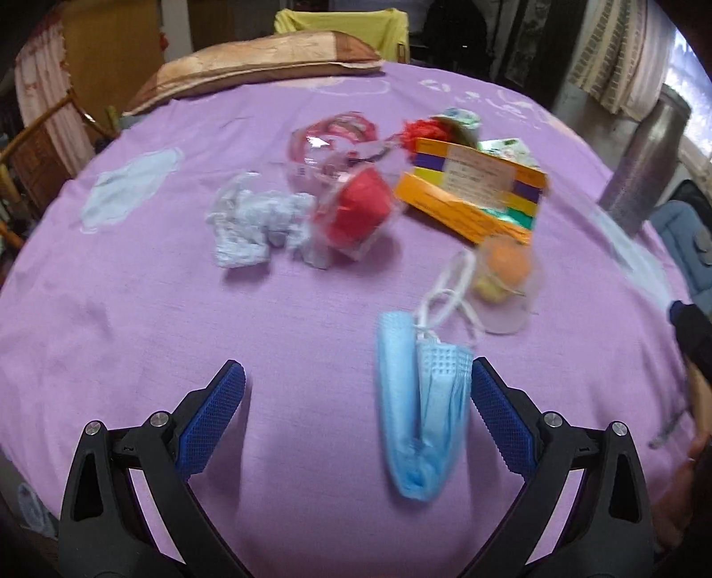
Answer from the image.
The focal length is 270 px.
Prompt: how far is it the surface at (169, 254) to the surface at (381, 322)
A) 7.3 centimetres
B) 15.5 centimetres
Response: B

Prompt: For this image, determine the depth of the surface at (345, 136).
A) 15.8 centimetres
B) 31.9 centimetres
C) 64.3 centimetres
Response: A

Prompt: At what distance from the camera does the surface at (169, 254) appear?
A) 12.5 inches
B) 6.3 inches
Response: B

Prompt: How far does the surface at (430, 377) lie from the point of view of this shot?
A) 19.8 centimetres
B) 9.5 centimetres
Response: B

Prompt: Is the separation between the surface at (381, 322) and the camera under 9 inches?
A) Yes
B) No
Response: A

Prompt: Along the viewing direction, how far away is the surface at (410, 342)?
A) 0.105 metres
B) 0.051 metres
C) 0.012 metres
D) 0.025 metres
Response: A

